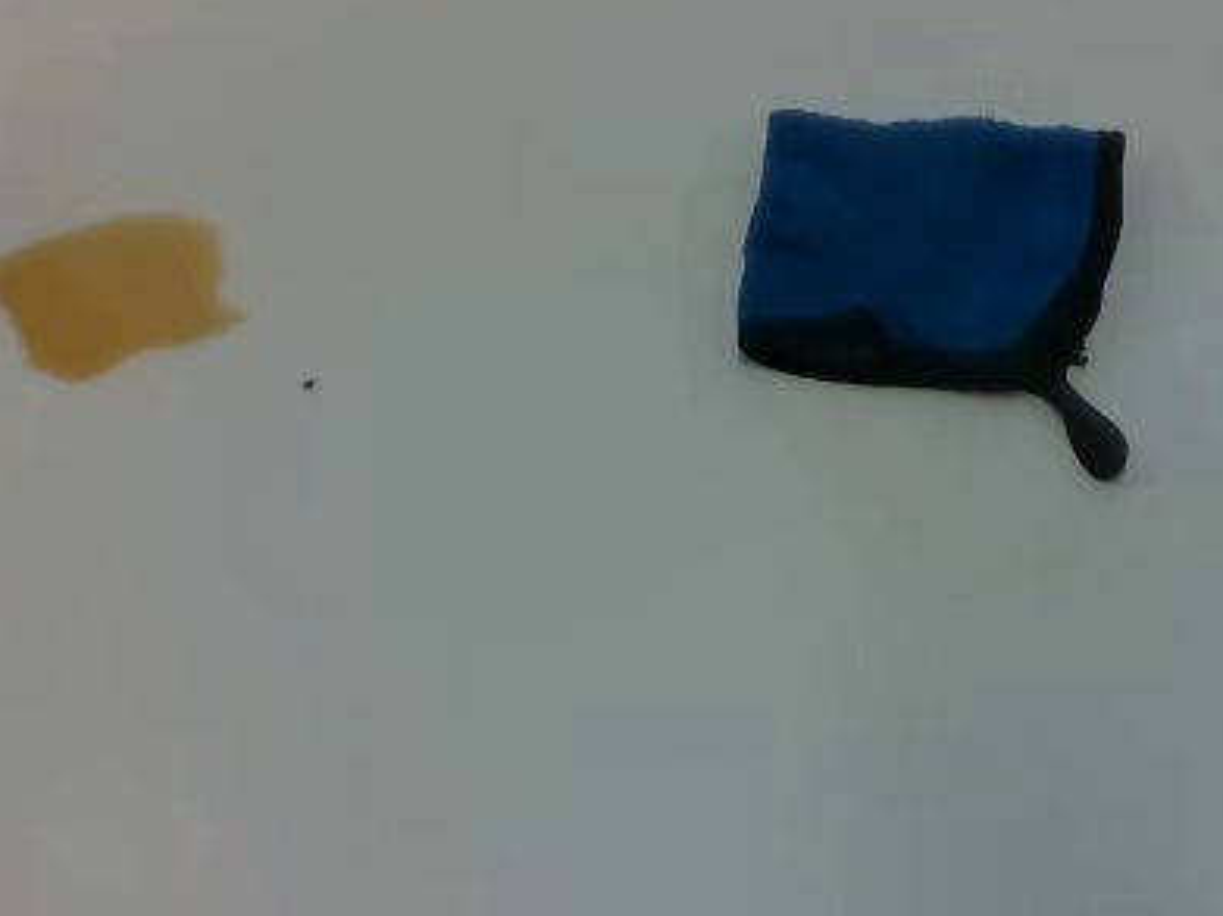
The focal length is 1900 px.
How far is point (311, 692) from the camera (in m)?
0.538
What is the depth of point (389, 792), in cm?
52.1
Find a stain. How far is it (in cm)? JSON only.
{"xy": [101, 292], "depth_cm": 61.5}
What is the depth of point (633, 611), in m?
0.551
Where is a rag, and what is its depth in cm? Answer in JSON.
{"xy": [933, 254], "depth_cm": 60.8}
